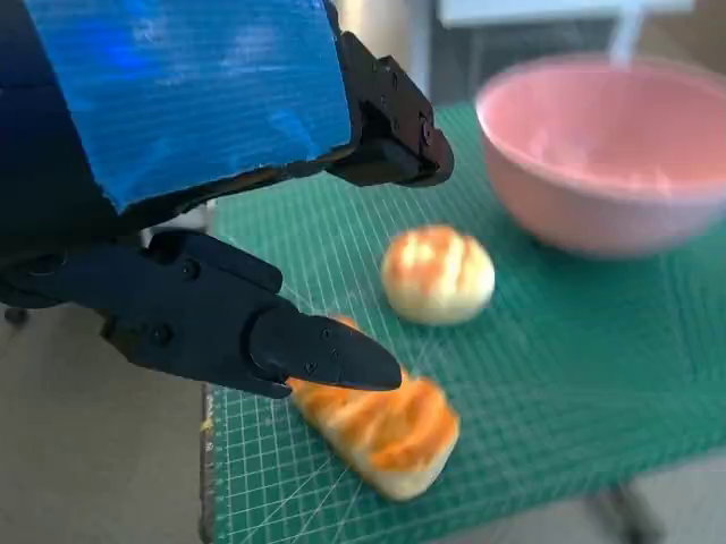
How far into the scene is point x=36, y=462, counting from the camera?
1.067 m

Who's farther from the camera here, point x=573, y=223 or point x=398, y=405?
point x=573, y=223

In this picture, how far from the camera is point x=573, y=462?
0.249 m

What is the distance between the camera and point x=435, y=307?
0.305 m

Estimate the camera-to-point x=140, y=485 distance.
1.025 m

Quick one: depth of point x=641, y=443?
0.254 m

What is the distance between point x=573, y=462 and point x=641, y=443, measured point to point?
0.043 m

